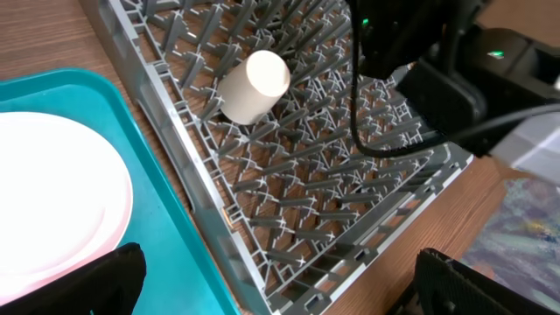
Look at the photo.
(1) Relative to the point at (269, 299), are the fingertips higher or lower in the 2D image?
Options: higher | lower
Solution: higher
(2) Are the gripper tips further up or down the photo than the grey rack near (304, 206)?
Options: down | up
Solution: down
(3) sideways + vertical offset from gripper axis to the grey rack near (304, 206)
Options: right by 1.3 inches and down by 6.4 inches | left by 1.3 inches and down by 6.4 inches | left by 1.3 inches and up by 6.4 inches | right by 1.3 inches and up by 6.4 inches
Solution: right by 1.3 inches and down by 6.4 inches
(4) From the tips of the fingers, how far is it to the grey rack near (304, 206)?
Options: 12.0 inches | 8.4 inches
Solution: 12.0 inches
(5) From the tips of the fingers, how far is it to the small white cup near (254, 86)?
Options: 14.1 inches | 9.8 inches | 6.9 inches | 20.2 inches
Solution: 9.8 inches
